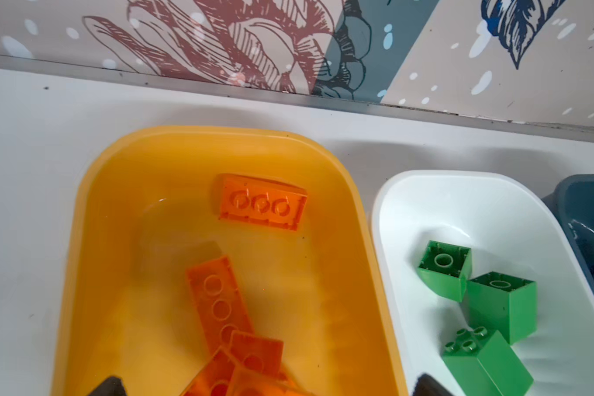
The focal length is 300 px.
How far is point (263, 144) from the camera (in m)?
0.197
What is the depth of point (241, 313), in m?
0.194
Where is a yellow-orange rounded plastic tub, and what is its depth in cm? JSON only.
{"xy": [147, 227], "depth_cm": 21.3}
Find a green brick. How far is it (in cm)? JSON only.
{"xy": [482, 362], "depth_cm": 20.2}
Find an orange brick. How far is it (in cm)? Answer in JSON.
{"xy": [261, 201], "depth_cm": 22.4}
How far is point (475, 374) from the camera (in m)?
0.208
